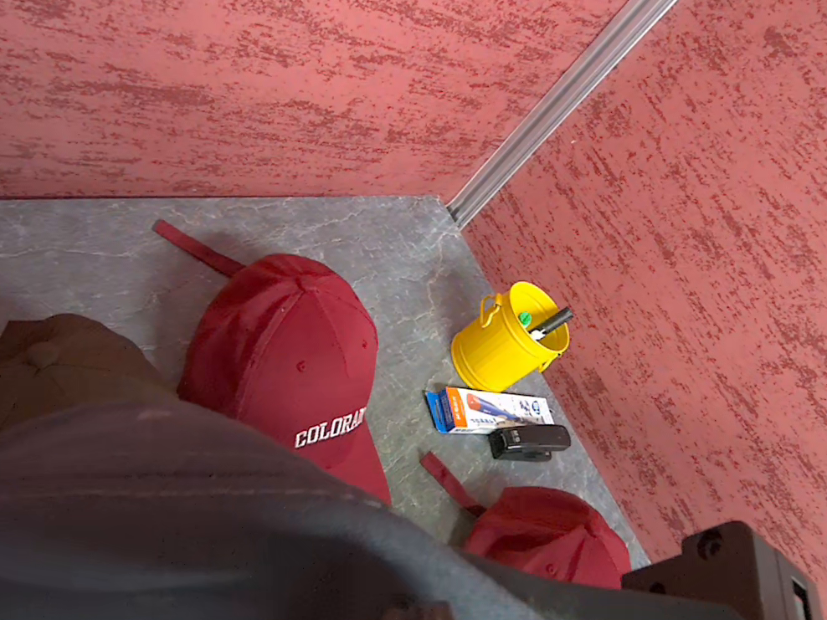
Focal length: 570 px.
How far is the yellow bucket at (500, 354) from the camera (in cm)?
70.3
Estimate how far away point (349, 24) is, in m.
0.514
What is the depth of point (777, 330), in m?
0.669
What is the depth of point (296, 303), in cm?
46.5
